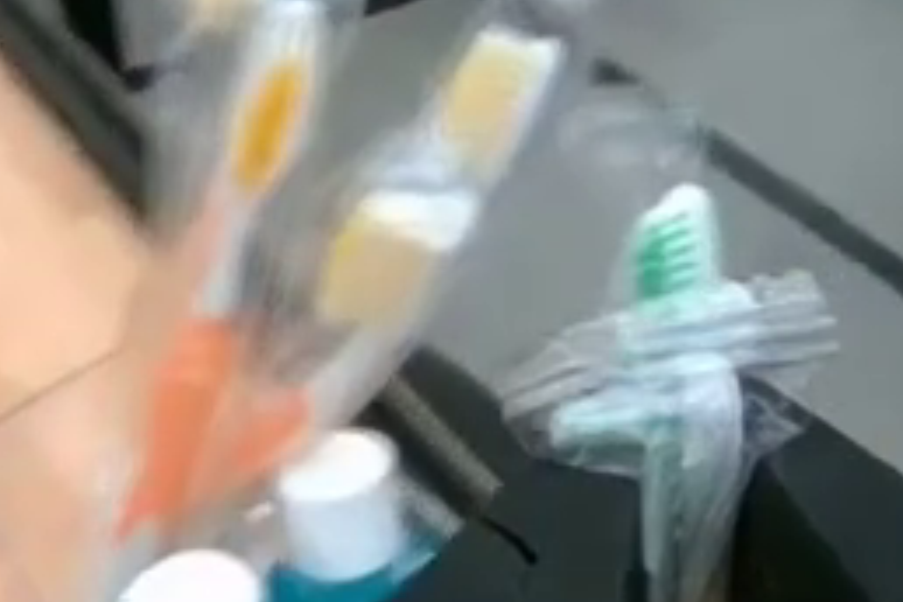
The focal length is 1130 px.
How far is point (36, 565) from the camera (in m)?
0.295
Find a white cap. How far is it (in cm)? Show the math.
Location: (337, 495)
Opposite edges: (332, 436), (350, 578)
Apparent size = √((350 - 332)² + (578 - 436)²) = 143 px
Physical size ≈ 2.6 cm
Depth = focal length · physical size / apparent size = 1130 · 2.6 / 143 = 20.5 cm
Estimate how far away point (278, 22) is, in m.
0.173
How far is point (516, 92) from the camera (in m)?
0.188
